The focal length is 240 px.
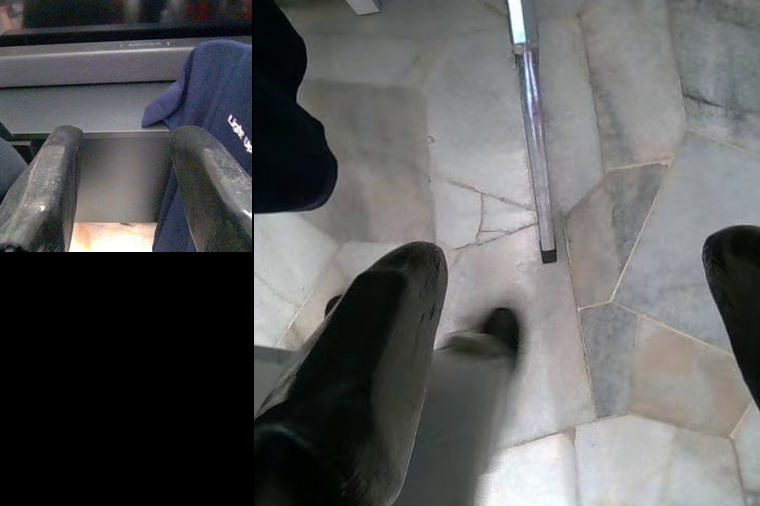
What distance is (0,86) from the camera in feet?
1.90

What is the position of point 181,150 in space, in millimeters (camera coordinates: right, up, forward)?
(20, -9, 89)

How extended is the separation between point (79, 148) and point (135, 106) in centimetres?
41.6

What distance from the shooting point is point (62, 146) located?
7.3 centimetres

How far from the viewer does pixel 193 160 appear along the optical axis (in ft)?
0.26

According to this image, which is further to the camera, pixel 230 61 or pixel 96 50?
pixel 96 50

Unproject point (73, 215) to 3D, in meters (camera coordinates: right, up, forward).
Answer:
(-0.016, -0.028, 0.073)

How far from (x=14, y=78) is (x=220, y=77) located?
0.47 m

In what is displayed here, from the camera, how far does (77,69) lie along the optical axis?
0.55 m

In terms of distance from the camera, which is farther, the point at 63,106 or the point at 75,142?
the point at 63,106

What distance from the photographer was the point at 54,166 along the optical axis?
0.06m

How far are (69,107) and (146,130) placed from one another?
7.16 inches

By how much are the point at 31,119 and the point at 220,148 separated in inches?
18.40

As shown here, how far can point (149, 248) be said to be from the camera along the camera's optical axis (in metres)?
0.87

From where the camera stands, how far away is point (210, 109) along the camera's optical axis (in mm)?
347

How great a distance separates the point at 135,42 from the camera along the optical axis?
55.8 cm

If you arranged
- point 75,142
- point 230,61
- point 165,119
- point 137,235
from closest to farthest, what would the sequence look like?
point 75,142, point 230,61, point 165,119, point 137,235

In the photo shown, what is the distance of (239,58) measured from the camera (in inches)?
11.79

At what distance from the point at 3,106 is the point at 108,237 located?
2.097ft

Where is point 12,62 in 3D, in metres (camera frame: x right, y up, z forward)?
(-0.268, 0.151, 0.538)

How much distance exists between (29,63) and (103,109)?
0.22 m

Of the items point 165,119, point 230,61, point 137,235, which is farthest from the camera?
point 137,235

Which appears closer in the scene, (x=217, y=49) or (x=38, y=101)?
(x=217, y=49)
